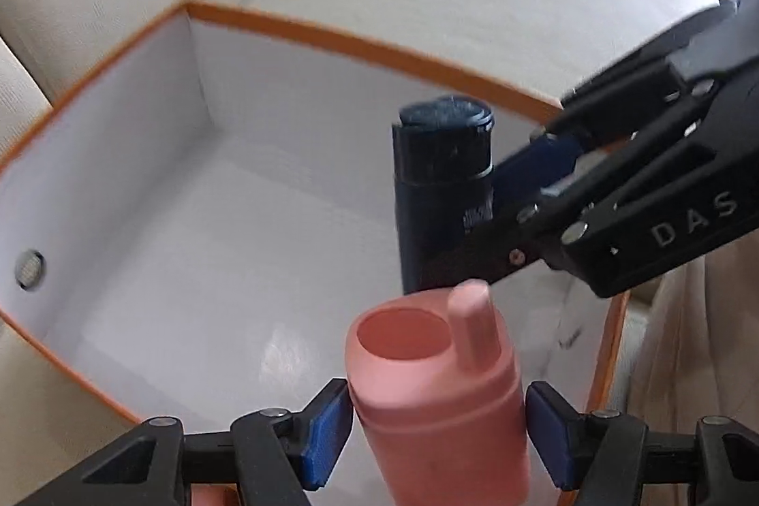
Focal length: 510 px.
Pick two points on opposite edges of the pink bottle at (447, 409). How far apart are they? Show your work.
True span ≈ 4.2 cm
Edge pixels: (365, 435), (522, 386)
Apparent span = √((522 − 365)² + (435 − 386)²) = 164 px
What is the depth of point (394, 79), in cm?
26.4
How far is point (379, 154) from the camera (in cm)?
29.9
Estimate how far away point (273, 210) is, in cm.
31.9
